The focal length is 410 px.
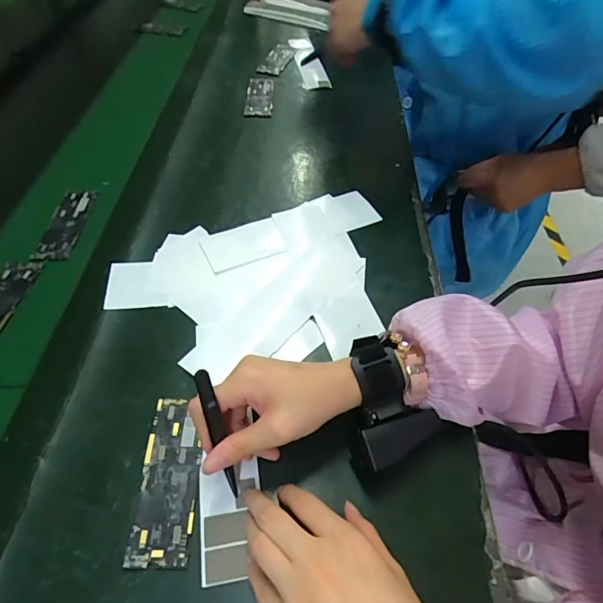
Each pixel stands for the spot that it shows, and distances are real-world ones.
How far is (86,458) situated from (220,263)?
0.224 metres

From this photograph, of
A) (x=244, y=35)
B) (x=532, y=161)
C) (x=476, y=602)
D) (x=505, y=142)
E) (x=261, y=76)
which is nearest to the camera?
(x=476, y=602)

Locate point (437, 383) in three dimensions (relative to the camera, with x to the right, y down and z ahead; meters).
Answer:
(0.104, 0.063, 0.317)

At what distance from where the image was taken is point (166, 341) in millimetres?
404

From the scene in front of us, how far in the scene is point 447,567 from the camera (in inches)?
11.48

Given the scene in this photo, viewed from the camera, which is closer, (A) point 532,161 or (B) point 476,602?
(B) point 476,602

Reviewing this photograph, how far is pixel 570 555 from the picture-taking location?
13.75 inches

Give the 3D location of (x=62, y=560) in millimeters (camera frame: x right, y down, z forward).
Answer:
(-167, 181, 289)

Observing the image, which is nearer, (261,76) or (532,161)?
(532,161)

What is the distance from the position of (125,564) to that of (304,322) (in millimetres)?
243

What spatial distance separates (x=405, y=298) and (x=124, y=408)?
0.293 metres

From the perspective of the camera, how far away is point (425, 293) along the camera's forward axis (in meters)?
0.443

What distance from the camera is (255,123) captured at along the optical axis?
2.087 feet

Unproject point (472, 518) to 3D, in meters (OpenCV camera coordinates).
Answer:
(0.128, 0.163, 0.311)

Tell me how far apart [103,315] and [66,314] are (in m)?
0.036

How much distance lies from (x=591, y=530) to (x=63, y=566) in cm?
41.5

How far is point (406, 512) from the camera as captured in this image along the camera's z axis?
0.314 meters

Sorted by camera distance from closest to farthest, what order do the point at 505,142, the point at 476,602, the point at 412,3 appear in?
the point at 476,602
the point at 412,3
the point at 505,142

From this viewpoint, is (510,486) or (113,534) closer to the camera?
(113,534)

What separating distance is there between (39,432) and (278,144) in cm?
46.7

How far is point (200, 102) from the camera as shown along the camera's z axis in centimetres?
67.5

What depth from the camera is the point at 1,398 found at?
0.372m

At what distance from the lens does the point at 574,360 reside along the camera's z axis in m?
0.303
